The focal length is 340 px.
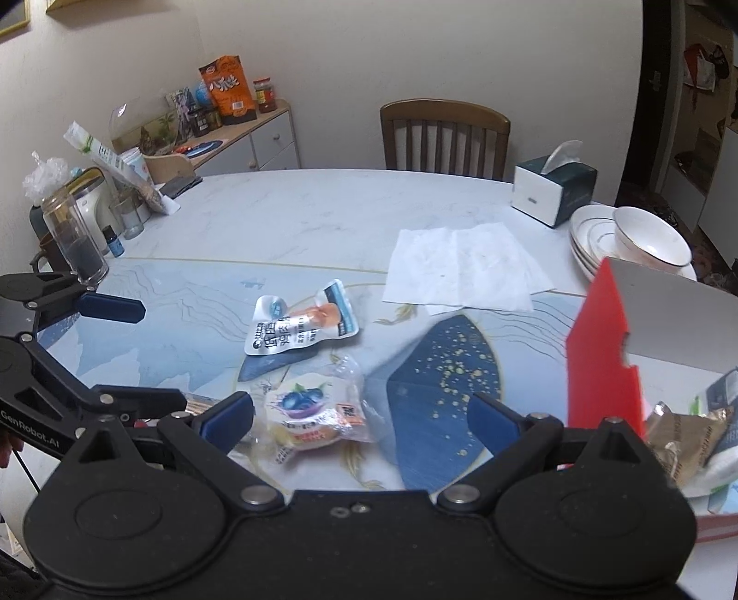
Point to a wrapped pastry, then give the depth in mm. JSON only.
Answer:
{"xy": [314, 411], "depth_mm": 237}

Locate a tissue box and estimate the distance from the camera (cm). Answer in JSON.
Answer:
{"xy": [549, 189], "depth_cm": 42.2}

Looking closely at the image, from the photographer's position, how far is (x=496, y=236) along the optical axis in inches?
17.39

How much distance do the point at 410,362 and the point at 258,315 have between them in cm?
16.8

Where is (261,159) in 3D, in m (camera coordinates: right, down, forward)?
(-0.336, -0.523, 1.043)

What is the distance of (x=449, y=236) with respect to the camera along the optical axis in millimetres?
445

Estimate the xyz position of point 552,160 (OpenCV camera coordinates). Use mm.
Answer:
(280, -227, 412)

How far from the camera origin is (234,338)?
35.8 centimetres

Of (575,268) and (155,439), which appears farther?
(575,268)

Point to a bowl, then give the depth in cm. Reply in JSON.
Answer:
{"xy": [646, 240], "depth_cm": 31.8}

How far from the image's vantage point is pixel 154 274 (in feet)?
1.533

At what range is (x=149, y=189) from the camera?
1.894 ft

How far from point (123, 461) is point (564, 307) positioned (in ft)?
1.335

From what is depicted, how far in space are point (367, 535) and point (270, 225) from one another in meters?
0.526

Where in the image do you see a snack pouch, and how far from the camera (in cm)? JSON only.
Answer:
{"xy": [300, 323], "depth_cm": 34.3}

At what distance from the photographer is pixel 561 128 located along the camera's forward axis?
0.936 metres

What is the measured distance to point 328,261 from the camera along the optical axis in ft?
1.427

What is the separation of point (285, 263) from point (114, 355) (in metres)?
0.261

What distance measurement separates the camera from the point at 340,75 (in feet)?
3.336

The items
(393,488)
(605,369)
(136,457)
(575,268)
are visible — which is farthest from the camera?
(575,268)

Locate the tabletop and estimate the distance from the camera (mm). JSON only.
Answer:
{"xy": [277, 222], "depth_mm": 523}

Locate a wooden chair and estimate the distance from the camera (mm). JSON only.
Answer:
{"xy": [446, 113], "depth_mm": 997}

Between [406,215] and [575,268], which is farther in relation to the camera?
[406,215]
